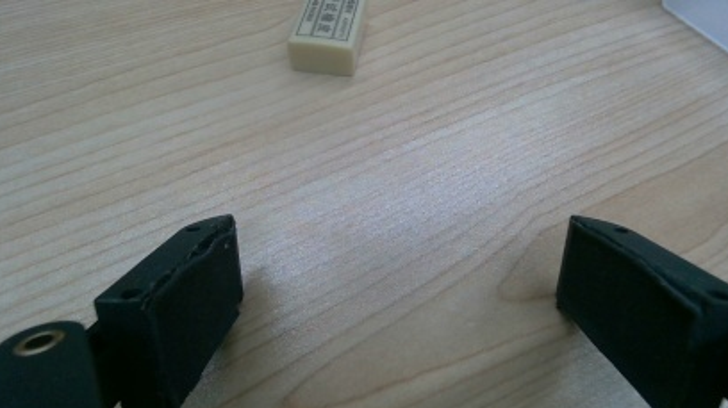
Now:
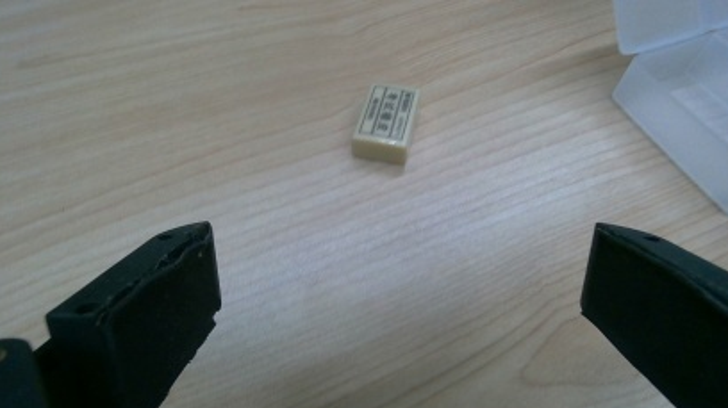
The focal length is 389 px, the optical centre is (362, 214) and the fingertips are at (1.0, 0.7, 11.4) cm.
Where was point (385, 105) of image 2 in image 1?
[326, 6]
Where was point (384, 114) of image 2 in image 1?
[325, 16]
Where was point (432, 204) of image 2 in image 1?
[385, 114]
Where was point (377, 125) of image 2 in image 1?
[317, 27]
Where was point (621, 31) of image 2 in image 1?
out of view
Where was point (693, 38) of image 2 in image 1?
out of view
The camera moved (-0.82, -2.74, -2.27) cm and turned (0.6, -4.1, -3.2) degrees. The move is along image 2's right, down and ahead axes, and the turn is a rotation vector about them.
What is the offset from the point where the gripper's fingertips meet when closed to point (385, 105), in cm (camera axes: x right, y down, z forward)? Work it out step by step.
Match in image 1: (326, 6)
Lens distortion: small
Without the rotation = (326, 6) rotated by (-0.6, 4.1, 3.2) degrees = (365, 11)
Shift in y = 11 - 105 = -94 px
Pixels from centre = 11 - 214 = -203 px
Depth = (focal length · move down - pixels from centre · move ahead) / shift = (389 · (-2.74) - (-203) · (-2.27)) / (-94) = (-1065.86 - 460.81) / (-94) = -1526.67 / (-94) = 16.2 cm
Right of the camera = (x - centre x) · depth / focal length = (385 - 362) · 16.2 / 389 = 1.0 cm
Down from the camera = (y - centre y) · depth / focal length = (105 - 214) · 16.2 / 389 = -4.5 cm
From the fingertips = (right, down, depth) - fingertips = (1.0, -4.5, 16.2) - (1.0, 0.7, 11.4) = (0.0, -5.2, 4.8) cm
If I closed now, would that point be between the fingertips? no
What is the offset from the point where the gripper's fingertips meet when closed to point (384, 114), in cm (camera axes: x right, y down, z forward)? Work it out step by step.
Match in image 1: (325, 16)
Lens distortion: small
Without the rotation = (325, 16) rotated by (-0.6, 4.1, 3.2) degrees = (364, 21)
Shift in y = 21 - 114 = -93 px
Pixels from centre = 21 - 214 = -193 px
Depth = (focal length · move down - pixels from centre · move ahead) / shift = (389 · (-2.74) - (-193) · (-2.27)) / (-93) = (-1065.86 - 438.11) / (-93) = -1503.97 / (-93) = 16.2 cm
Right of the camera = (x - centre x) · depth / focal length = (384 - 362) · 16.2 / 389 = 0.9 cm
Down from the camera = (y - centre y) · depth / focal length = (114 - 214) · 16.2 / 389 = -4.2 cm
From the fingertips = (right, down, depth) - fingertips = (0.9, -4.2, 16.2) - (1.0, 0.7, 11.4) = (-0.1, -4.9, 4.8) cm
If I closed now, would that point be between the fingertips? no
